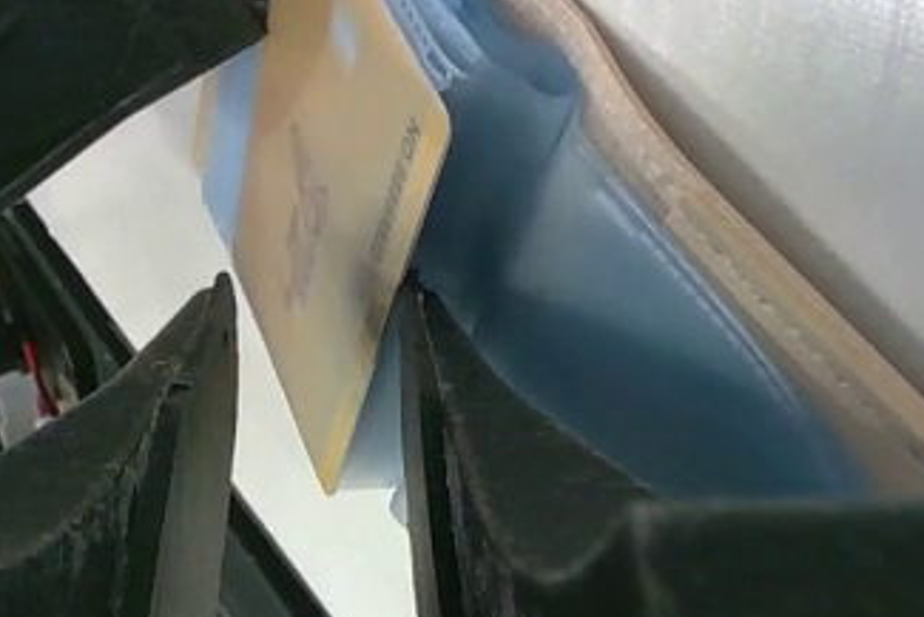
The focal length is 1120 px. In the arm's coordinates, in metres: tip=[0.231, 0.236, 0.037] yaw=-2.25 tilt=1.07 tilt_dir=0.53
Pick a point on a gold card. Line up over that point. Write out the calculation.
Gold card: at (351, 123)
Going straight down, the gripper lands at: (353, 299)
Gap right in the image: about -0.006 m
Gap up in the image: about 0.023 m
Image right, in the arm's axes = (cos(yaw), sin(yaw)) = (cos(-2.25), sin(-2.25)) = (-0.628, -0.778)
Image up, in the arm's axes = (-sin(yaw), cos(yaw)) = (0.778, -0.628)
Move = gap right * image right + gap up * image up = -0.006 * (-0.628, -0.778) + 0.023 * (0.778, -0.628) = (0.022, -0.010) m
New position = tip + move = (0.231, 0.236) + (0.022, -0.010) = (0.253, 0.226) m
Length of the move = sqrt(0.022^2 + (-0.010)^2) = 0.024 m
Lined up already (within 0.02 m)? 0.024 >= 0.02, so no
